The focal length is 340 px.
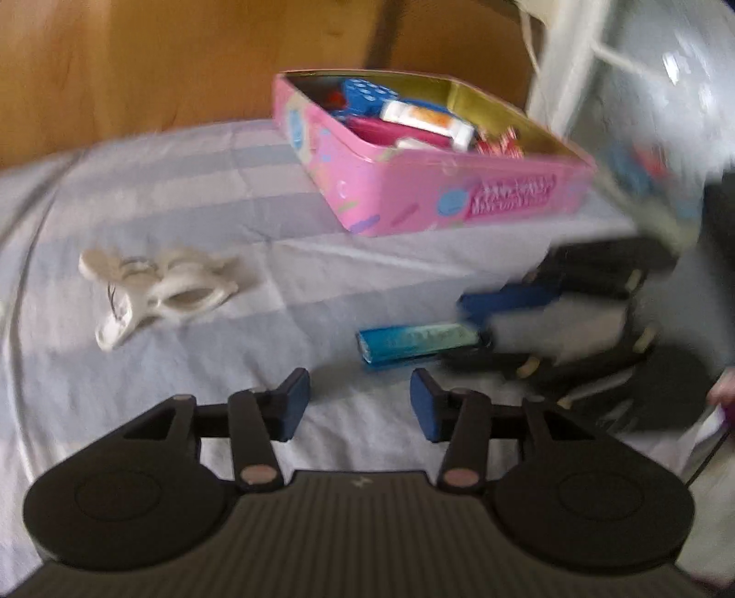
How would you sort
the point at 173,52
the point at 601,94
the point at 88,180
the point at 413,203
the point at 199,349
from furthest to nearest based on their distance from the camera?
the point at 601,94 → the point at 173,52 → the point at 88,180 → the point at 413,203 → the point at 199,349

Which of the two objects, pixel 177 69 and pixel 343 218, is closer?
pixel 343 218

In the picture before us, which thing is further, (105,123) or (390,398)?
(105,123)

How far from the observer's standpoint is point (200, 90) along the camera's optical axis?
1.147 ft

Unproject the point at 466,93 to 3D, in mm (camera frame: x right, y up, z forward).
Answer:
(166, 320, 456)

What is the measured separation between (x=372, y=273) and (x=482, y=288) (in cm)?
7.5

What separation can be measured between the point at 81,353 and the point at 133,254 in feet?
0.27

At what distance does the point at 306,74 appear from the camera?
375 millimetres

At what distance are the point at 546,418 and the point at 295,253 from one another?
0.18m

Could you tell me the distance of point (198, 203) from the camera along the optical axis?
0.24m

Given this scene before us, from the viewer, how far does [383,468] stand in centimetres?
13.7

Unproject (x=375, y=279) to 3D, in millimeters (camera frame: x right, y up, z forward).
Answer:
(9, 11, 212)

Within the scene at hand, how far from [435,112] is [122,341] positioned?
0.36 m

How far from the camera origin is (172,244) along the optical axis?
20.7 centimetres

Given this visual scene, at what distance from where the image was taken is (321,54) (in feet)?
1.25

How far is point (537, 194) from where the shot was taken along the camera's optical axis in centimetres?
26.9

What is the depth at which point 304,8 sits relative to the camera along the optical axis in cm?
31.7
